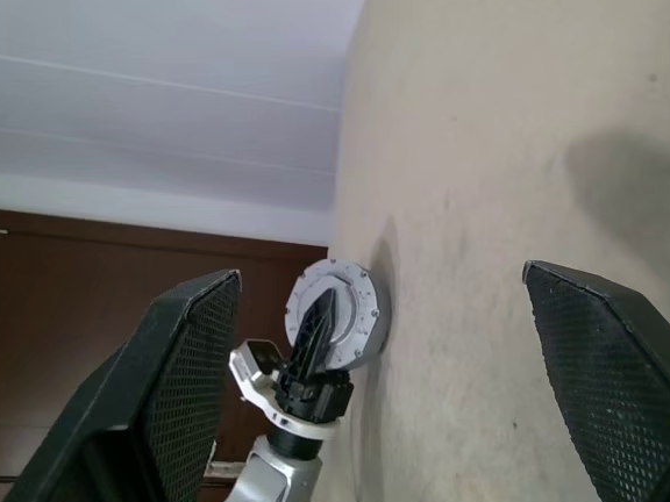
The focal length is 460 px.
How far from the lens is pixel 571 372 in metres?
0.084

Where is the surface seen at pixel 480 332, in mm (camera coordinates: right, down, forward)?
(67, 38, 212)

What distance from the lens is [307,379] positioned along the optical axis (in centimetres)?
36.3

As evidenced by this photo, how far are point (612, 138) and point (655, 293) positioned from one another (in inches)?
1.96

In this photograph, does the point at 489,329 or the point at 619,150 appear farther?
the point at 489,329

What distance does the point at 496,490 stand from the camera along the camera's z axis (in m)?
0.188

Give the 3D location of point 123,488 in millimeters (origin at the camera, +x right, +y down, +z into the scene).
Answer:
(-28, 32, 62)

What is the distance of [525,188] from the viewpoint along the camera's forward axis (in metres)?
0.184

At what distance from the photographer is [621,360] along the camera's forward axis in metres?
0.069

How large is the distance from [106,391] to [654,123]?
14.4 cm

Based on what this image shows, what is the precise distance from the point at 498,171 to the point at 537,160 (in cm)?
3.1

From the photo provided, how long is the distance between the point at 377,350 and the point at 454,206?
6.32 inches

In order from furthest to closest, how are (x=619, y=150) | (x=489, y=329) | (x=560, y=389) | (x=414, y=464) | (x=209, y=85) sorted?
(x=209, y=85), (x=414, y=464), (x=489, y=329), (x=619, y=150), (x=560, y=389)

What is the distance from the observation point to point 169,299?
79 millimetres

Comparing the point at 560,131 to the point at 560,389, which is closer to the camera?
the point at 560,389

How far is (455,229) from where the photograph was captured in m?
0.251

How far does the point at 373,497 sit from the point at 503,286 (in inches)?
10.08

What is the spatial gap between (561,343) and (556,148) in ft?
0.339

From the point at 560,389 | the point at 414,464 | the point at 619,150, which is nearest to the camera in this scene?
the point at 560,389

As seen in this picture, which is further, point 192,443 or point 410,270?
point 410,270

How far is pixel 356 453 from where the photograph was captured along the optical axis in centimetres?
44.4

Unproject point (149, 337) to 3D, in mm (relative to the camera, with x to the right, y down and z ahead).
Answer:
(-28, 13, 69)

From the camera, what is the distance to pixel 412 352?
1.013 ft
